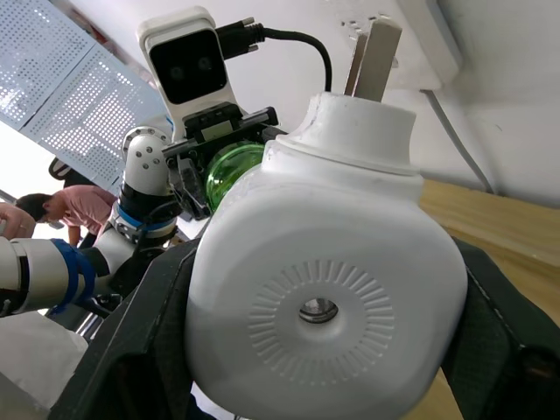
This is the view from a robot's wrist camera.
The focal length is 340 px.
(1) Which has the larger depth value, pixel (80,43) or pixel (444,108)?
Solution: pixel (80,43)
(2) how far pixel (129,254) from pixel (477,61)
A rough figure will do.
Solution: ~37cm
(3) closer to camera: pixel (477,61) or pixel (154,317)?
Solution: pixel (154,317)
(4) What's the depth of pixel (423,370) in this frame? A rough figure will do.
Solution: ~7cm
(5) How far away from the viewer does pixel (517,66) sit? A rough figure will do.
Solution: ~25cm
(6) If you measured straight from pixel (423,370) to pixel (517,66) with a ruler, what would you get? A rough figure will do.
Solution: ~27cm
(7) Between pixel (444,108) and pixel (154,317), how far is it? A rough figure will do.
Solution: ~37cm
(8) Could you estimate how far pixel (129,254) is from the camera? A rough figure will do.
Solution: ~36cm
